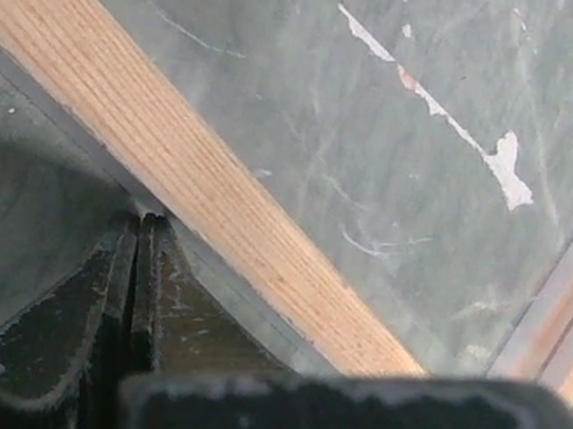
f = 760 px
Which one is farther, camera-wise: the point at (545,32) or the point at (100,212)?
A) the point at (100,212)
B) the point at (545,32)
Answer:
B
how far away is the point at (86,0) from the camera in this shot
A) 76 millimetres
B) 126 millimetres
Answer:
B
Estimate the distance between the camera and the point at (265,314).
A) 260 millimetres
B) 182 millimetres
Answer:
B
